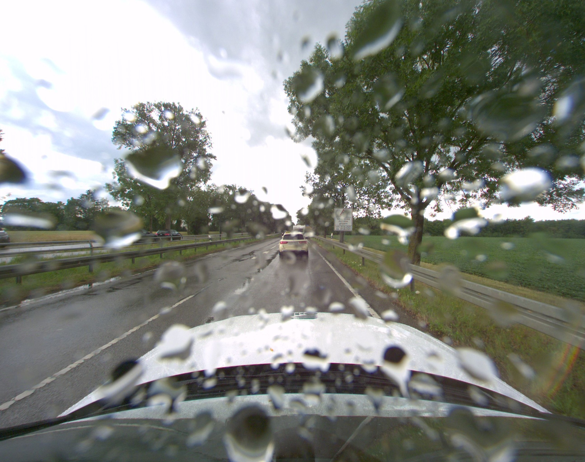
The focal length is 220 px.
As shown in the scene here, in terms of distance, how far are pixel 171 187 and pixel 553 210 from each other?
39141mm

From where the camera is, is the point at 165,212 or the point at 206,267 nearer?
the point at 206,267

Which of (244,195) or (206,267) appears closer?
(206,267)

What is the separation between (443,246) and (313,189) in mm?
25211

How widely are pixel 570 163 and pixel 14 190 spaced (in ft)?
146

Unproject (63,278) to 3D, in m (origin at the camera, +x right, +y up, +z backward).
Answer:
(-7.37, -1.53, -6.93)

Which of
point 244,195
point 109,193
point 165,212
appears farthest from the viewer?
point 244,195

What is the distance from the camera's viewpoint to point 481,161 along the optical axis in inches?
261

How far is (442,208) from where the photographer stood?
580 inches

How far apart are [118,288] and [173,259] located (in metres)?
3.33

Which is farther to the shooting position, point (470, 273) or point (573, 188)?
point (470, 273)

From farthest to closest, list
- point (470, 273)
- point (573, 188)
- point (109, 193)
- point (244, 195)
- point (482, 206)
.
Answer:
point (244, 195)
point (109, 193)
point (470, 273)
point (482, 206)
point (573, 188)

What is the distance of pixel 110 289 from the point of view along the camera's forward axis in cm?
822

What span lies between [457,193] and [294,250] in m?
11.9

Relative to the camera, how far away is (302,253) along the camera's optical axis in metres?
12.8

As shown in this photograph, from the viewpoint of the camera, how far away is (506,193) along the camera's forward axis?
11.6 meters

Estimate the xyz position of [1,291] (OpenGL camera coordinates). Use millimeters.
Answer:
(-7247, -1499, -5369)

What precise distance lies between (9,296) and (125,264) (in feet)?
17.3

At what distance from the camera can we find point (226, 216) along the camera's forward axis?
6446cm

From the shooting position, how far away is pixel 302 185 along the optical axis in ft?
104

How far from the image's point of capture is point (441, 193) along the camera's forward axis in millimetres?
14767

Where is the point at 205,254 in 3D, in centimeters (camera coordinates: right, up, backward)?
(-631, -169, -1509)

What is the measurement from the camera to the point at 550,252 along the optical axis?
94.8ft
